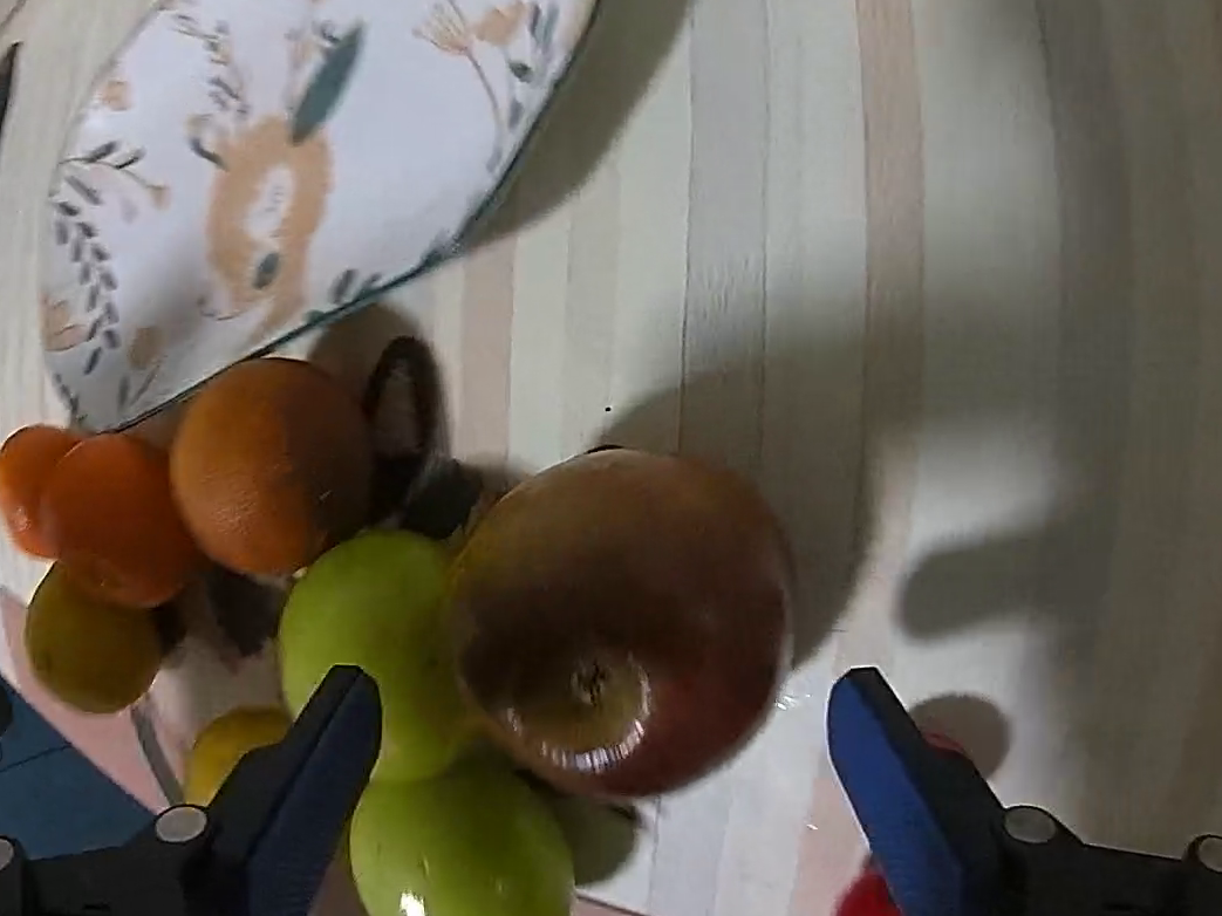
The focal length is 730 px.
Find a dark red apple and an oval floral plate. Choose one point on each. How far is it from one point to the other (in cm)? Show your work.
Dark red apple: pixel (622, 592), depth ~ 10.5 cm
Oval floral plate: pixel (311, 121), depth ~ 18.4 cm
Offset across the image ~ 15.4 cm
Depth offset = 18.4 - 10.5 = 7.9 cm
Total distance = sqrt(offset across the image**2 + depth offset**2) = sqrt(15.4**2 + 7.9**2) = 17.3 cm
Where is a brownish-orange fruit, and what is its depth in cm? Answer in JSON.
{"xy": [271, 455], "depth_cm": 15.2}
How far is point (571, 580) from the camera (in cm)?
10.7
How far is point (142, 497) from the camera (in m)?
0.200
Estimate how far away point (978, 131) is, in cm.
11.9
